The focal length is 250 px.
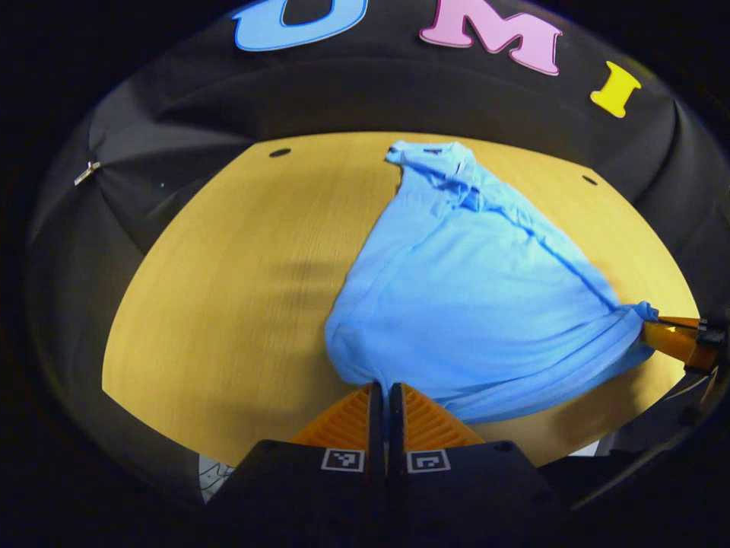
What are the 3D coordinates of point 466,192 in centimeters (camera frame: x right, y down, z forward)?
(13.5, -12.8, 29.3)

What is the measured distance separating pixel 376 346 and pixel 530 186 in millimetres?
444

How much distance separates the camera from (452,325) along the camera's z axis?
0.191 m

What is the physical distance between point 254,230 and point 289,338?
0.182 metres

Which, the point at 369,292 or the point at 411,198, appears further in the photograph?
the point at 411,198

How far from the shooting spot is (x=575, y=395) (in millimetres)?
126

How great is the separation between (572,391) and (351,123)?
70.4 centimetres

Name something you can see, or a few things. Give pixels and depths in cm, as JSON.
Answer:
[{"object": "light wooden table", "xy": [230, 304], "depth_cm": 21.9}]

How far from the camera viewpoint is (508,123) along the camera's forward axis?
0.437 meters

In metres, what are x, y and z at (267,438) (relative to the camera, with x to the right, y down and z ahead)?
(-0.079, 0.139, 0.134)

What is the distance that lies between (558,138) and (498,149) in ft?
0.740

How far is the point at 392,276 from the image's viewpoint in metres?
0.229

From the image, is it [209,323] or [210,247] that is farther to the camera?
[210,247]

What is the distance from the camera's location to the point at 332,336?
18.7 cm

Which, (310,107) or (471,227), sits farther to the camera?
(310,107)

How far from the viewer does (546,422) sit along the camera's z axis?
12.1cm

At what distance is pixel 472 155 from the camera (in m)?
0.429

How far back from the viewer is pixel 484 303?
0.203m
